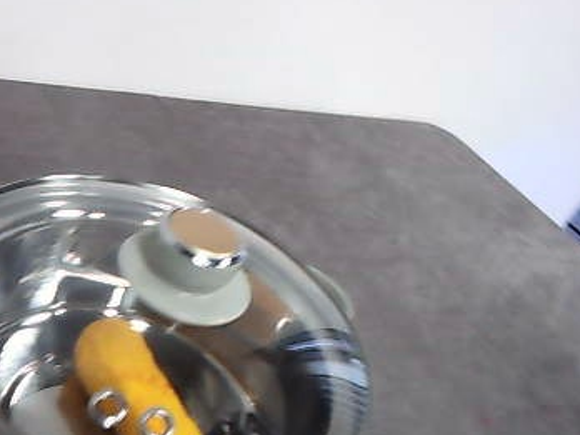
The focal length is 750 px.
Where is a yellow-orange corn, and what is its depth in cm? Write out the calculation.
Location: (137, 395)
Edge pixels: (95, 421), (169, 378)
Size in the image = √((169 − 95)² + (421 − 378)²) = 86 px
Physical size ≈ 4.9 cm
Depth = focal length × physical size ÷ size in the image = 750 × 4.9 ÷ 86 = 42.7 cm
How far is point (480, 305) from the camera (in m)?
0.822
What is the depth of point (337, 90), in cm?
106.9
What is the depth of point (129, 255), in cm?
37.2
